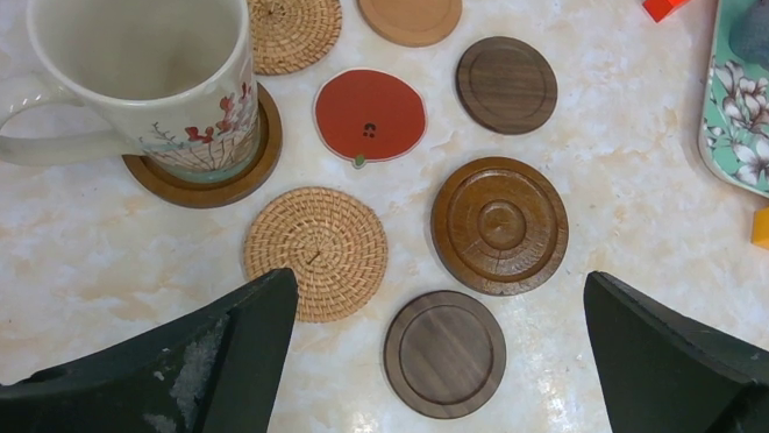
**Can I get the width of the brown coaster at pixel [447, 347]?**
3.5in

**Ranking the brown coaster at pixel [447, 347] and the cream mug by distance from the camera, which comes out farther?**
The brown coaster

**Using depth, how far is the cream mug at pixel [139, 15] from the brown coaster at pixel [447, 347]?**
11.1in

